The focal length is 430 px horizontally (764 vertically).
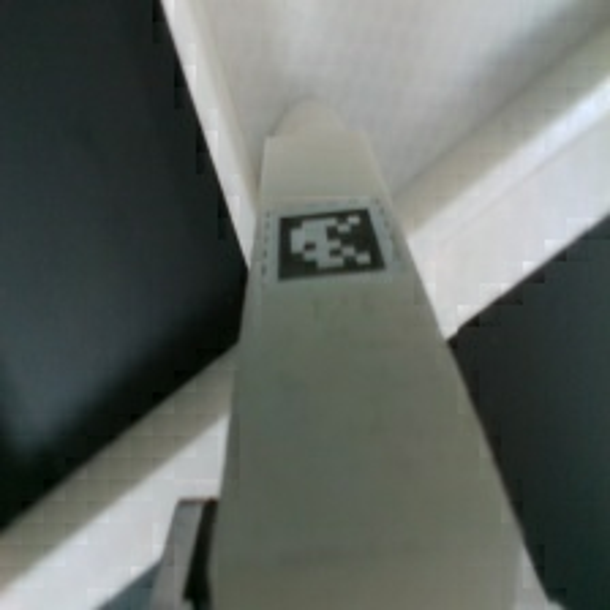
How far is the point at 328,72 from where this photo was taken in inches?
6.23

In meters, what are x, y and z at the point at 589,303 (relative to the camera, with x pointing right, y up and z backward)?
(0.125, -0.001, -0.193)

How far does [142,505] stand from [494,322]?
0.152 m

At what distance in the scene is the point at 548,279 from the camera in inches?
7.41

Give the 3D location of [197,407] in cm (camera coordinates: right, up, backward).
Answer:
(-4.4, -2.4, -16.9)

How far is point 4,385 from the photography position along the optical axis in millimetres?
177

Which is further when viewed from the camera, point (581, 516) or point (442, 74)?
point (581, 516)

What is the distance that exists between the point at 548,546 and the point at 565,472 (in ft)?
0.087

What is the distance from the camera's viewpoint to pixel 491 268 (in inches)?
6.01

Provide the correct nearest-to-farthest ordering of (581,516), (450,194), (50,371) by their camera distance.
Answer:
(450,194) < (50,371) < (581,516)

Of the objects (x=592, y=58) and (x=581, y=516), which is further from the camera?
(x=581, y=516)

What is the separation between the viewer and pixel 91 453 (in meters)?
0.187

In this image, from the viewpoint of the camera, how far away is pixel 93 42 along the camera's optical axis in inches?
5.92

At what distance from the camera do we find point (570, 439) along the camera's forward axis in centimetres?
21.0

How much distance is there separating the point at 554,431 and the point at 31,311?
0.233m

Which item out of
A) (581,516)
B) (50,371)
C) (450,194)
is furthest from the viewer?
(581,516)

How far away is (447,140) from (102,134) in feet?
0.426

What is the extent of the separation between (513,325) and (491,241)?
0.053 metres

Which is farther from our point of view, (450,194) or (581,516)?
(581,516)

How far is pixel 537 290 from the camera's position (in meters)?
0.189

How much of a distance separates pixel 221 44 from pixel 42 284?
89 millimetres

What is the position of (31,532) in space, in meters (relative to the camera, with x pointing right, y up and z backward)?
(-0.116, -0.054, -0.179)

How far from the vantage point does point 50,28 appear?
0.148m
